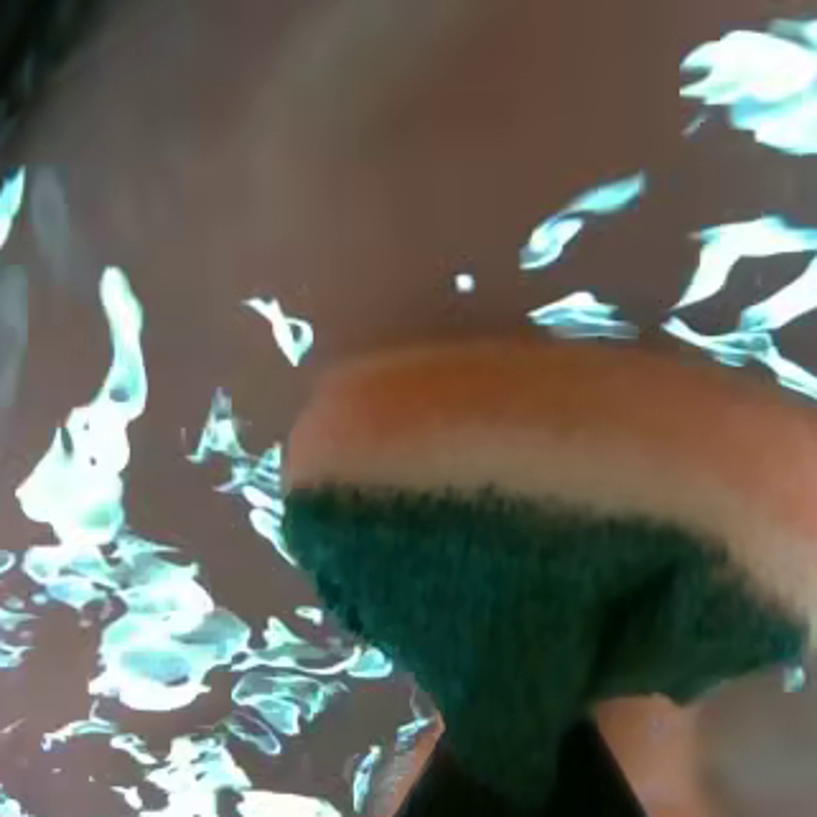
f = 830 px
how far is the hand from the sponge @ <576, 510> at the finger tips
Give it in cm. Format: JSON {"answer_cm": 3.2}
